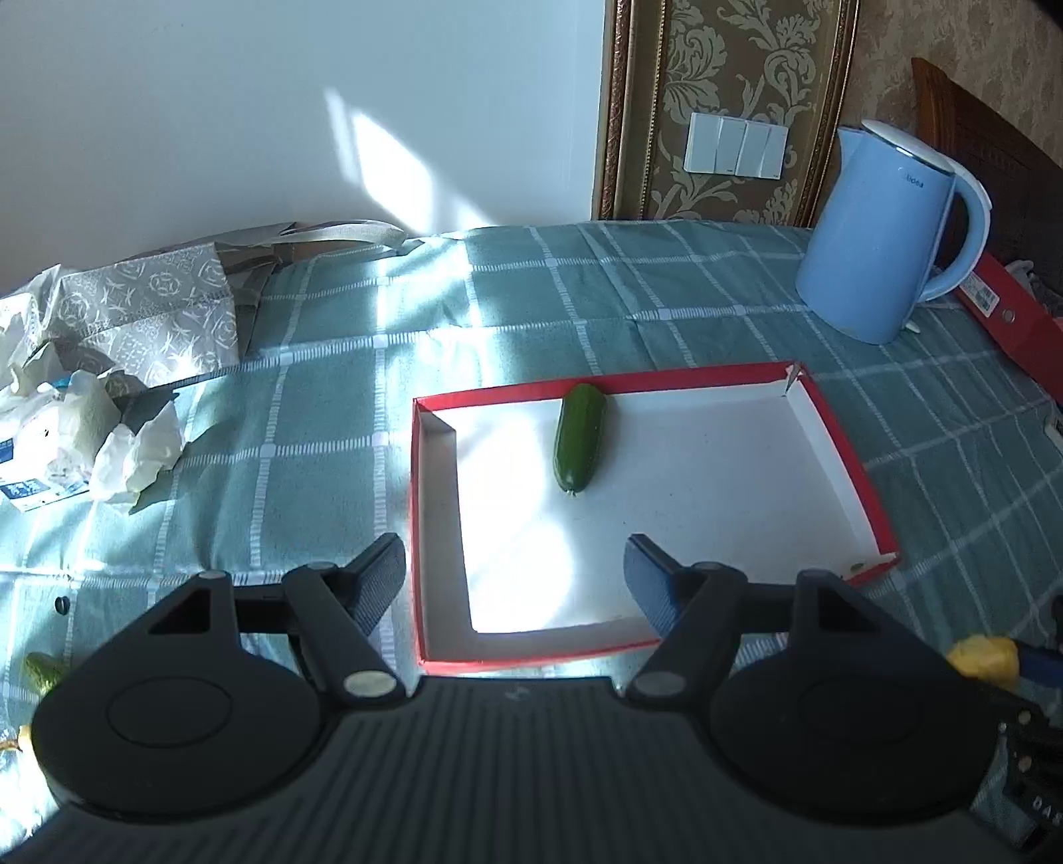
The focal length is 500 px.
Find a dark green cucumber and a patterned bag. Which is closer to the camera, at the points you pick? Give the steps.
Dark green cucumber: at (580, 439), depth ≈ 32.3 cm
Patterned bag: at (153, 306), depth ≈ 35.8 cm
Depths: 32.3 < 35.8
Answer: dark green cucumber
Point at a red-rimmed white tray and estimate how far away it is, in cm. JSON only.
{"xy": [858, 466], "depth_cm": 30.1}
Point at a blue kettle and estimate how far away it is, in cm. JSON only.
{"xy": [877, 233], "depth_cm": 38.2}
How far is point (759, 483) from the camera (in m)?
0.331
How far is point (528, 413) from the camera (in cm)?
36.3
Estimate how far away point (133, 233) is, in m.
0.549
